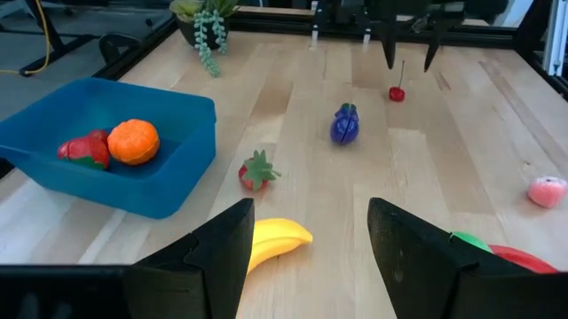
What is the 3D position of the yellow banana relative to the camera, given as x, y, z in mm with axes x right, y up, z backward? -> (-5, -58, -230)
